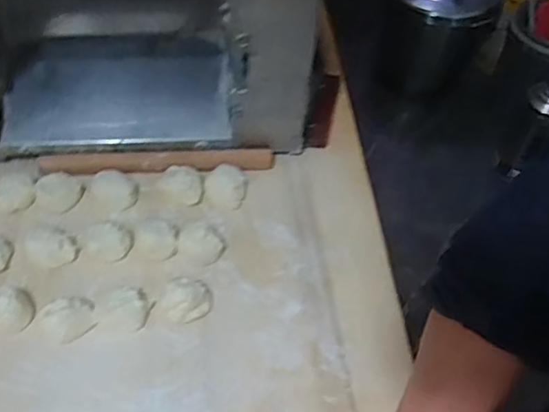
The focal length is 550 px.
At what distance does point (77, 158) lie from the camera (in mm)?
701

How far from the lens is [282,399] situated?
0.549 meters

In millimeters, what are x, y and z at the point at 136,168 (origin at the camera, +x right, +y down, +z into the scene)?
(-180, -49, 713)

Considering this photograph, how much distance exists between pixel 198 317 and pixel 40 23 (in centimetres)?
45.4

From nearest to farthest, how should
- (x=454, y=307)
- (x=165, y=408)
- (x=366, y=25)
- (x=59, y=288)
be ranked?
(x=454, y=307)
(x=165, y=408)
(x=59, y=288)
(x=366, y=25)

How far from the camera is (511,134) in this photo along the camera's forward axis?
201.8 cm

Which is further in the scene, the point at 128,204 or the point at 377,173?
the point at 377,173

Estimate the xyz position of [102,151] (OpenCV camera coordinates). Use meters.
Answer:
(-0.224, -0.071, 0.708)

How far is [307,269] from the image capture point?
25.50 inches

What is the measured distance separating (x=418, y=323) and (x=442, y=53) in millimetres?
925

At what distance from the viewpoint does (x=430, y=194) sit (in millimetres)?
1813

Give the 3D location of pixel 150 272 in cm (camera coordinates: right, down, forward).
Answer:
(-14.6, 7.8, 63.5)

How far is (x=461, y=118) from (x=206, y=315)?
1.662 m

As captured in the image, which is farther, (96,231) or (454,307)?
(96,231)

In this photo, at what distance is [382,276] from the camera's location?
2.109ft

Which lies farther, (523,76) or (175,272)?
(523,76)

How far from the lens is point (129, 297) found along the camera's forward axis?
576 mm

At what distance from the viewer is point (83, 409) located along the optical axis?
1.707 ft

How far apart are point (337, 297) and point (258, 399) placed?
0.485 ft

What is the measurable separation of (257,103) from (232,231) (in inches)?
6.23

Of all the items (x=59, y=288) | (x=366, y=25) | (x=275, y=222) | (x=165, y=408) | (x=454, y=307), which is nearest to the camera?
(x=454, y=307)

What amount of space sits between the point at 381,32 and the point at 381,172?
0.448m

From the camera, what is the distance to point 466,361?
42.9 cm
